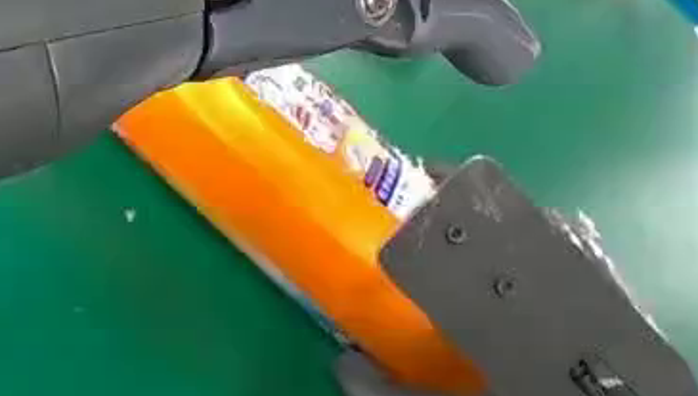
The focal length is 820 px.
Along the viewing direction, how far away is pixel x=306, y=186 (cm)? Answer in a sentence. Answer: In this image, the depth of pixel x=306, y=186 is roughly 31 centimeters.
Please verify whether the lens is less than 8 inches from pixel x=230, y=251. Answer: No
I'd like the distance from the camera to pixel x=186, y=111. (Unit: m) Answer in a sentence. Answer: Relative to the camera, pixel x=186, y=111 sits at a depth of 0.30 meters.
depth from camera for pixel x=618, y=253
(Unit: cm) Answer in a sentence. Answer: Pixel x=618, y=253 has a depth from the camera of 58 centimeters.
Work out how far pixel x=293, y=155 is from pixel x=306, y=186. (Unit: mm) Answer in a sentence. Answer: The estimated distance from pixel x=306, y=186 to pixel x=293, y=155 is 12 millimeters.
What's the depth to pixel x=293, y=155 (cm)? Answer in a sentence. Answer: In this image, the depth of pixel x=293, y=155 is roughly 31 centimeters.
